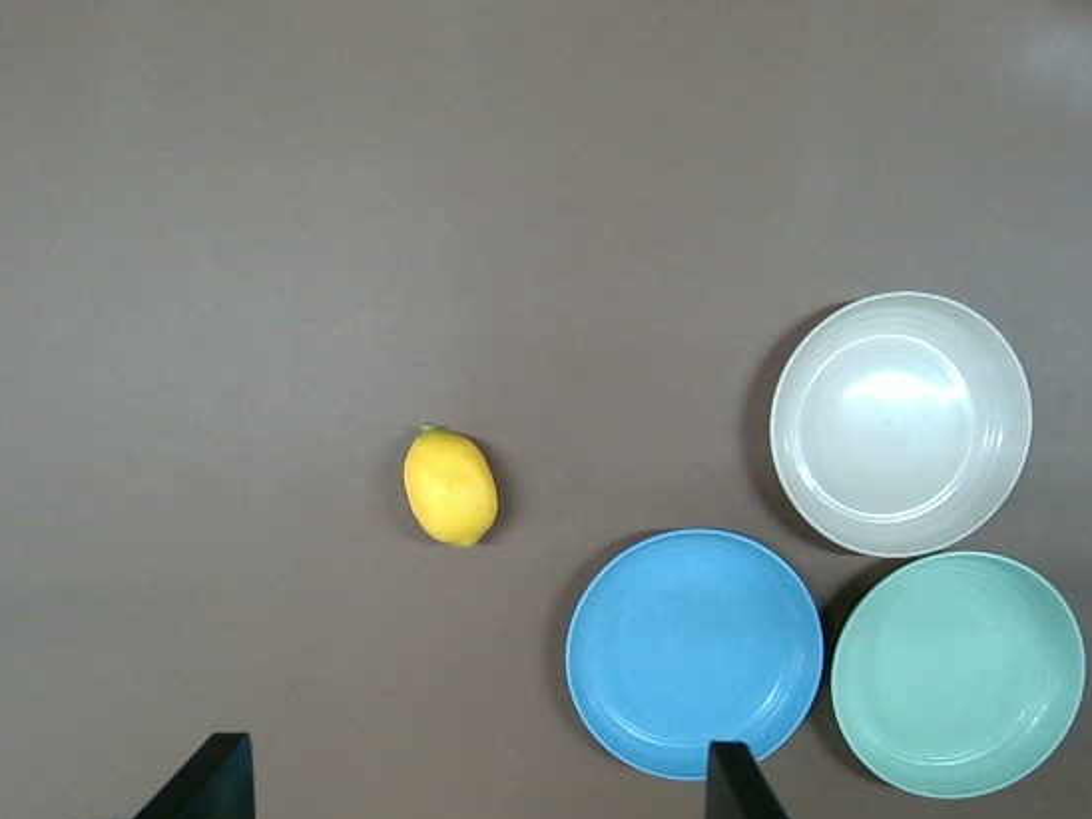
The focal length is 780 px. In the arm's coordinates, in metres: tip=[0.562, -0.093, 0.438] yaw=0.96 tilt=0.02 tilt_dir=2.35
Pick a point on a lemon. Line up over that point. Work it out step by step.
Lemon: at (451, 489)
Spot straight below the gripper: (516, 528)
Error right in the picture ≈ -0.044 m
Error up in the picture ≈ 0.036 m
Picture right, in the arm's axes = (cos(yaw), sin(yaw)) = (cos(0.96), sin(0.96)) = (0.574, 0.819)
Picture up, in the arm's axes = (-sin(yaw), cos(yaw)) = (-0.819, 0.574)
Move = error right * picture right + error up * picture up = -0.044 * (0.574, 0.819) + 0.036 * (-0.819, 0.574) = (-0.055, -0.015) m
Target = tip + move = (0.562, -0.093) + (-0.055, -0.015) = (0.507, -0.108) m
Length of the move = sqrt((-0.055)^2 + (-0.015)^2) = 0.057 m
Lined up already (within 0.02 m)? 0.057 >= 0.02, so no
